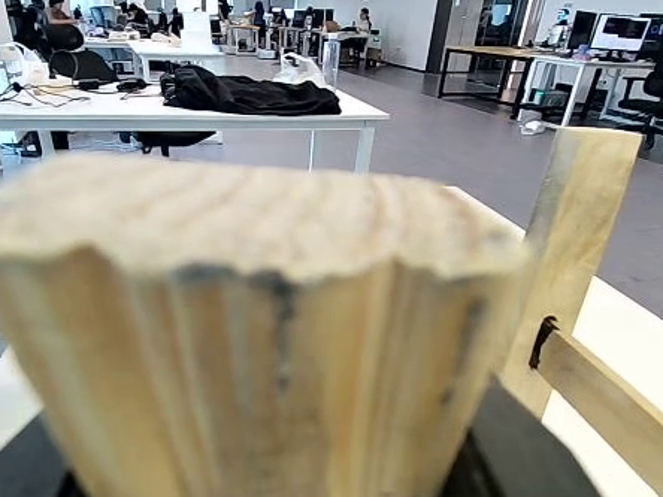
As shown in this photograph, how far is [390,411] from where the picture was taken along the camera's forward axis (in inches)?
2.11

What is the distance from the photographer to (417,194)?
2.49 inches

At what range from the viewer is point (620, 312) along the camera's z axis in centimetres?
58.2

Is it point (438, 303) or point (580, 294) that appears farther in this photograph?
point (580, 294)

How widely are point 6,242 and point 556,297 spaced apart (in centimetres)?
23.0

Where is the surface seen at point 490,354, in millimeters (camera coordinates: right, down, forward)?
(19, 13, 55)

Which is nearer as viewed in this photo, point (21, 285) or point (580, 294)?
point (21, 285)

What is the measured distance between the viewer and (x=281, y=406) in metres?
0.050

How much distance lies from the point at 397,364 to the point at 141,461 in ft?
0.108

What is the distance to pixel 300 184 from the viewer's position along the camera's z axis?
63mm

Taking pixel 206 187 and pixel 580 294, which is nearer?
pixel 206 187

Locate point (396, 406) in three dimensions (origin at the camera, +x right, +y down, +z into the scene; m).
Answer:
(0.008, 0.019, 0.053)

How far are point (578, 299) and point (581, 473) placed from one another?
0.615 feet

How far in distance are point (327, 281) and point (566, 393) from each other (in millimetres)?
212

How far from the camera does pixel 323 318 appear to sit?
4.9 centimetres

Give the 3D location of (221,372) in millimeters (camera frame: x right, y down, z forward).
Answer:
(-12, 14, 48)

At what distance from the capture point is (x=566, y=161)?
207 millimetres

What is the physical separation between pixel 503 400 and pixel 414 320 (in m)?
0.028

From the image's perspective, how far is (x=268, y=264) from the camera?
0.159 feet

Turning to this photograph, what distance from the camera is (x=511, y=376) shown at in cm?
23.6
